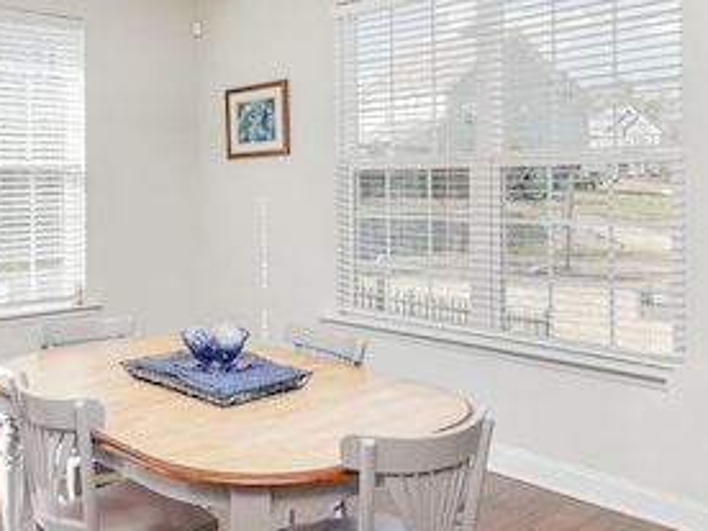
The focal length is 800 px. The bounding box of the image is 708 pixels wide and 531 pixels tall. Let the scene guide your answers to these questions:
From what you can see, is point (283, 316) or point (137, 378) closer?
point (137, 378)

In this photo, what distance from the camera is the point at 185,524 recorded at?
2.24 metres

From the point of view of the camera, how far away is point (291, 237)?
4.72m

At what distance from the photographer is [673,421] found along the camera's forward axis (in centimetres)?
349

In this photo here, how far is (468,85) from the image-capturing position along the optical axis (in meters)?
3.94

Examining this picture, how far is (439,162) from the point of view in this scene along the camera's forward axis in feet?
13.4

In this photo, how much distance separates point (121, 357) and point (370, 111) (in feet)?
6.91

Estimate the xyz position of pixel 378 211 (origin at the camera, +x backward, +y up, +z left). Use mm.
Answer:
(-4352, 298, -110)

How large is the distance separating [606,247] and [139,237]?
108 inches

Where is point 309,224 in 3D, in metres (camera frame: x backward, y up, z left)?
(-4.61, 0.24, 0.27)

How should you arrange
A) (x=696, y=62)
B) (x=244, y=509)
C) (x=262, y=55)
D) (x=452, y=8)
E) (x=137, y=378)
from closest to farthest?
(x=244, y=509) < (x=137, y=378) < (x=696, y=62) < (x=452, y=8) < (x=262, y=55)

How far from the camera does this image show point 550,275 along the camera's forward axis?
3.77m

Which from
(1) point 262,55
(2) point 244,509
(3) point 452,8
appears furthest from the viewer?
(1) point 262,55

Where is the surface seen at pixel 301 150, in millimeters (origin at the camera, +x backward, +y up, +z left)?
(-4606, 674, 317)

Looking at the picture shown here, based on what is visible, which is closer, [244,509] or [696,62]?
[244,509]

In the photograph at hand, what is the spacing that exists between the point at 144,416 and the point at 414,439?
2.64 ft

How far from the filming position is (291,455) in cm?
195

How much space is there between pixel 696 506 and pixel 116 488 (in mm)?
2248

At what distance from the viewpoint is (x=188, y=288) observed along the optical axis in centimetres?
526

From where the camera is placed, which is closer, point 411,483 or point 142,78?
point 411,483

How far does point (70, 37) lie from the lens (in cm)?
445

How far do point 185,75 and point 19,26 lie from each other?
1.22m

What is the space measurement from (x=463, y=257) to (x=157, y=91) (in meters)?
2.26
